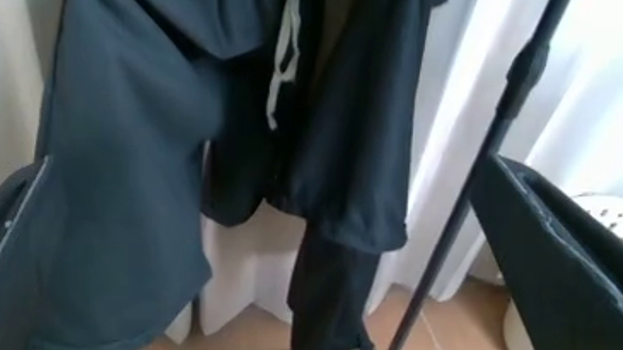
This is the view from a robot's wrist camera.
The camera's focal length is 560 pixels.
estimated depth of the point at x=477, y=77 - 0.9 m
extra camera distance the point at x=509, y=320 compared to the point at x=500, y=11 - 0.5 m
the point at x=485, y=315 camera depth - 1.4 m
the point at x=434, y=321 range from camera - 1.4 m
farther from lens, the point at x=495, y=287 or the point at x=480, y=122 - The point at x=495, y=287
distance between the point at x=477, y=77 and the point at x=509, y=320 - 0.7 m
